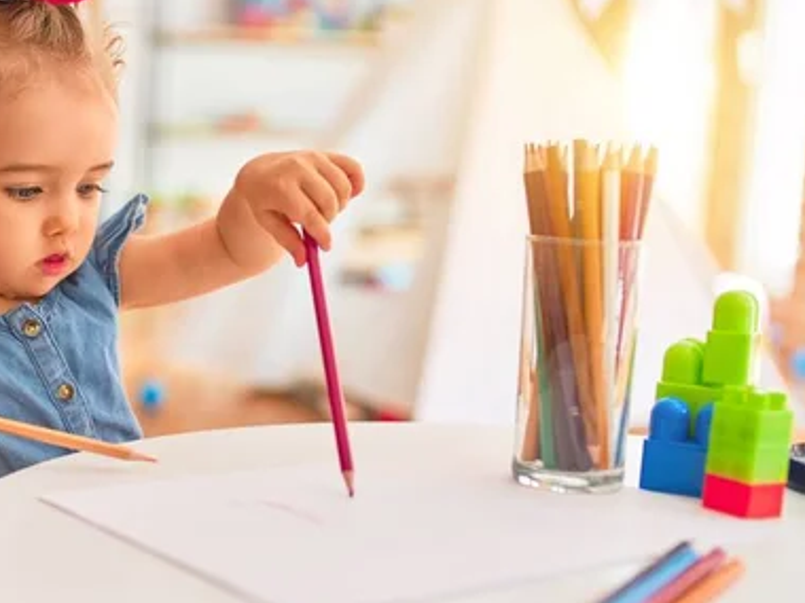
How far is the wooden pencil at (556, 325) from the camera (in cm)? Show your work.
Opposite edges: (542, 145), (566, 469)
Actual size across the view ≈ 15.9 cm
Size in the image = √((566 − 542)² + (469 − 145)²) = 325 px
Focal length ≈ 1460 px
Distance = focal length × actual size / size in the image = 1460 × 15.9 / 325 = 71.4 cm
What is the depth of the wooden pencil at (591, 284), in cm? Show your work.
Opposite edges: (587, 141), (595, 461)
Actual size across the view ≈ 15.5 cm
Size in the image = √((595 − 587)² + (461 − 141)²) = 320 px
Distance = focal length × actual size / size in the image = 1460 × 15.5 / 320 = 70.7 cm
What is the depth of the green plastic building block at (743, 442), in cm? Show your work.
Opposite edges: (750, 388), (750, 484)
Actual size across the view ≈ 4.5 cm
Size in the image = 484 − 388 = 96 px
Distance = focal length × actual size / size in the image = 1460 × 4.5 / 96 = 68.4 cm
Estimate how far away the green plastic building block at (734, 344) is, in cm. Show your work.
Opposite edges: (735, 289), (725, 386)
Actual size across the view ≈ 4.9 cm
Size in the image = √((735 − 725)² + (386 − 289)²) = 98 px
Distance = focal length × actual size / size in the image = 1460 × 4.9 / 98 = 73.0 cm
